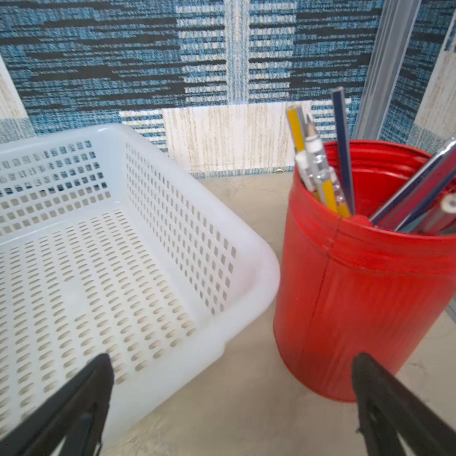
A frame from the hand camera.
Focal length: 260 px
Question: Distance between end-effector fingertips and the red pencil pot located at (364, 295)?
Answer: about 8.1 cm

